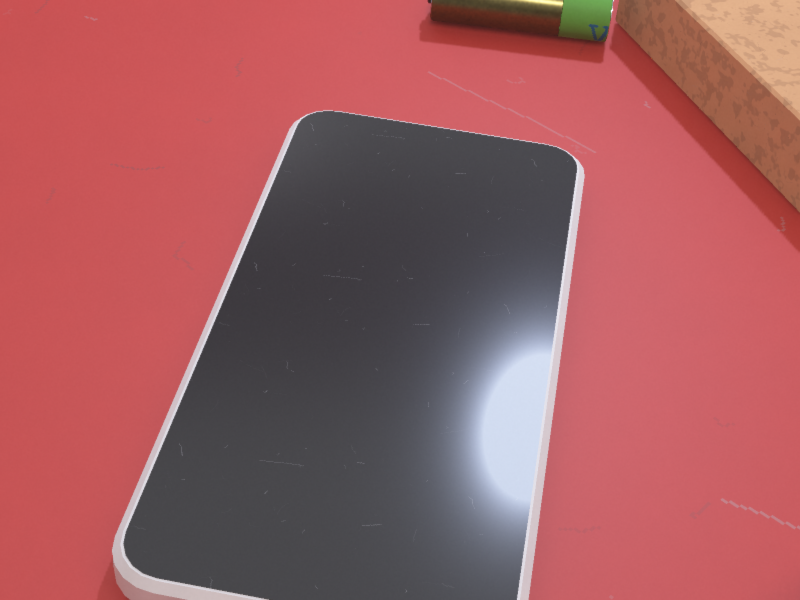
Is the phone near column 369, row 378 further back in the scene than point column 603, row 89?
no
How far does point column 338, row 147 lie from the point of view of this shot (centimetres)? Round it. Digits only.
33
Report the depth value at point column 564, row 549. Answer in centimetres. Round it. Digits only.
26
